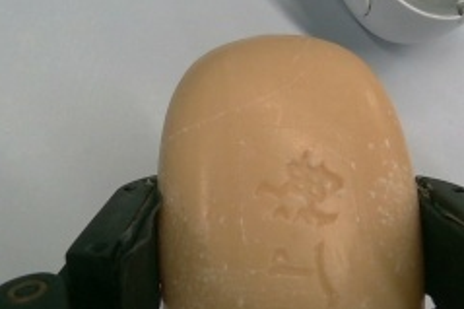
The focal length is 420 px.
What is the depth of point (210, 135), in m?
0.08
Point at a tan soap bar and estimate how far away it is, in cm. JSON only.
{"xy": [292, 263], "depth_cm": 7.6}
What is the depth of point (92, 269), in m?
0.07
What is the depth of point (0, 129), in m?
0.21
